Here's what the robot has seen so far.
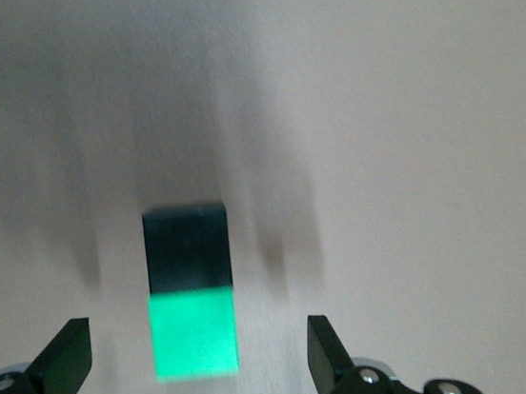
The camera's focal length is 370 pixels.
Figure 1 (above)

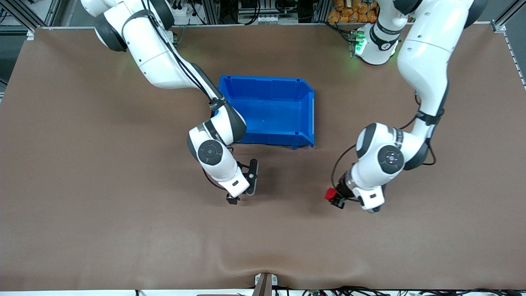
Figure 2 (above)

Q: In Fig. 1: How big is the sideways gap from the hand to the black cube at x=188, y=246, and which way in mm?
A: left by 3
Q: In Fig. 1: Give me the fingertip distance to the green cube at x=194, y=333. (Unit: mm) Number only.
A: 24
